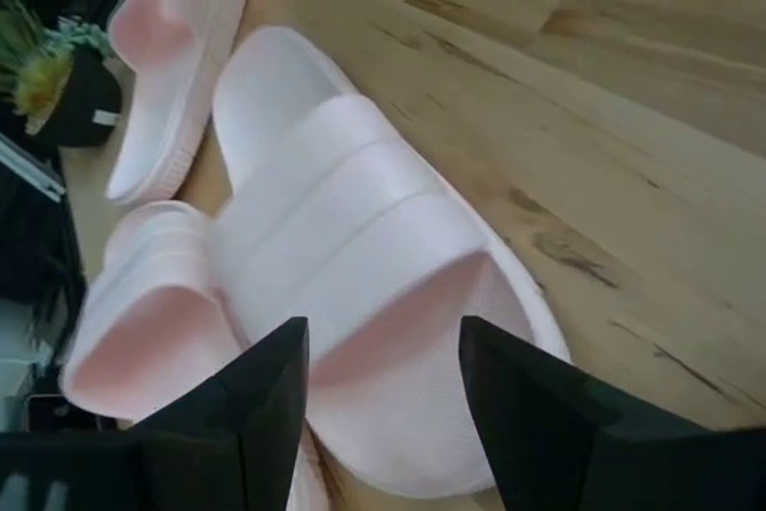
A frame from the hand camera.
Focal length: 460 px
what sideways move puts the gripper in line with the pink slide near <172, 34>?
138 mm left
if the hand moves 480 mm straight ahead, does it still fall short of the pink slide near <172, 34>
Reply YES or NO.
NO
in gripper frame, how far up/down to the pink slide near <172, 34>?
91 mm up
